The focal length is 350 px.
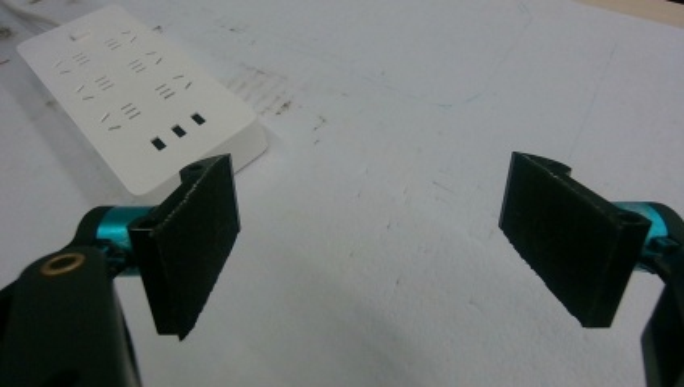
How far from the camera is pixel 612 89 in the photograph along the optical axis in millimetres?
258

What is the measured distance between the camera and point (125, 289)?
0.620ft

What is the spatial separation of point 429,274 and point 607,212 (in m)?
0.119

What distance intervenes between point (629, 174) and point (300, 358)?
8.74 inches

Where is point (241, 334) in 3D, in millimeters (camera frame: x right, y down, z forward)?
(-50, 70, 173)

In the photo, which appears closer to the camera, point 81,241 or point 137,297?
point 81,241

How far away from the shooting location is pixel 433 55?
29.1 centimetres

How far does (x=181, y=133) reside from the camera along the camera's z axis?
21.3cm

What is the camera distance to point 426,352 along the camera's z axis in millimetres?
164

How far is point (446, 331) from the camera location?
0.555 ft

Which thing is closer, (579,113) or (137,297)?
(137,297)

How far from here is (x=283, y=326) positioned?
17.4cm

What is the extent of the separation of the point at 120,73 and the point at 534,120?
296mm

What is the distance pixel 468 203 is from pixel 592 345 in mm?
90

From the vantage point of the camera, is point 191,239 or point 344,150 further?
point 344,150

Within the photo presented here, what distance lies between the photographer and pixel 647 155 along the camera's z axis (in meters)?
0.222

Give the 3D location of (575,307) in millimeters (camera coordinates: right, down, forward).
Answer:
(55, 27, 82)

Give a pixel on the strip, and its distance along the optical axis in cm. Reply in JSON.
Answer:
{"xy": [137, 100], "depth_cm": 23.2}
